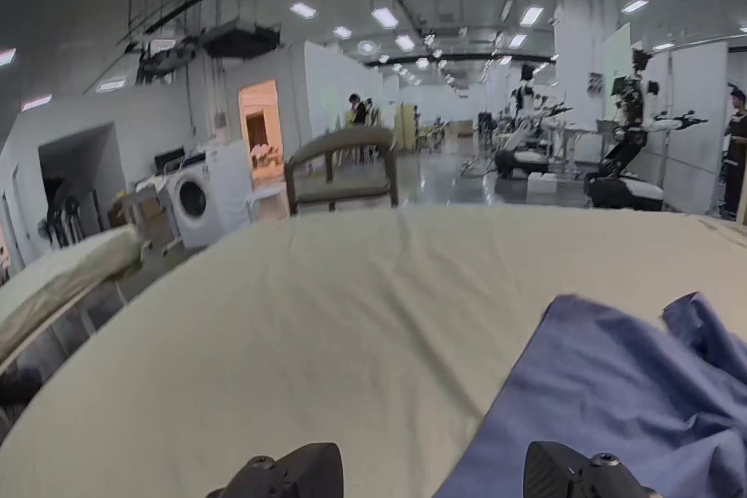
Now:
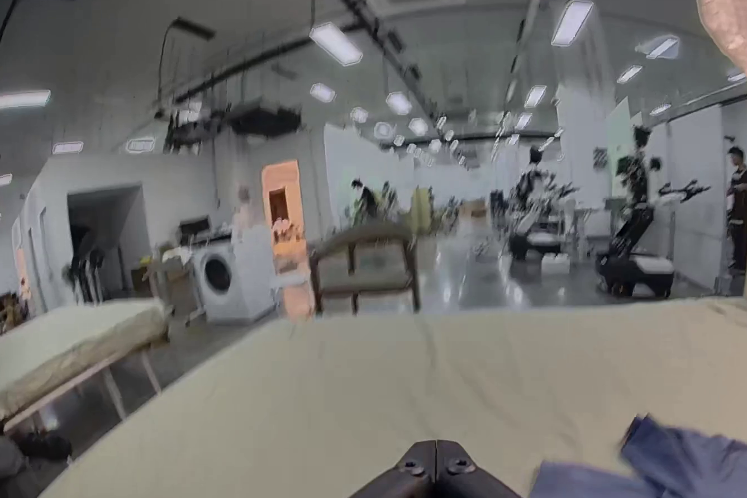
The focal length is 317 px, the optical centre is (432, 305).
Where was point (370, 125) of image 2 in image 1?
[353, 42]
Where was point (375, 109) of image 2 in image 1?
[360, 26]
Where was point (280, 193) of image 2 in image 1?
[258, 116]
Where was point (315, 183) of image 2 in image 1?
[294, 103]
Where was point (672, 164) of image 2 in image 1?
[671, 97]
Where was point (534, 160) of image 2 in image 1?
[526, 77]
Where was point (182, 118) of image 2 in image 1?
[154, 48]
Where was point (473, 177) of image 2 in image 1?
[461, 98]
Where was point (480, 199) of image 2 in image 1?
[468, 120]
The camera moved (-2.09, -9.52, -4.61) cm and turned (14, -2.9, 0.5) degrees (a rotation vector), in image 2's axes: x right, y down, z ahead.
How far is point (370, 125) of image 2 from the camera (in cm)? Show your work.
Match in image 1: (353, 42)
Lens distortion: too large to triangulate
Estimated depth ≈ 737.1 cm
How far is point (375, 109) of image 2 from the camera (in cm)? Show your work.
Match in image 1: (360, 26)
Lens distortion: too large to triangulate
Estimated depth ≈ 703.1 cm
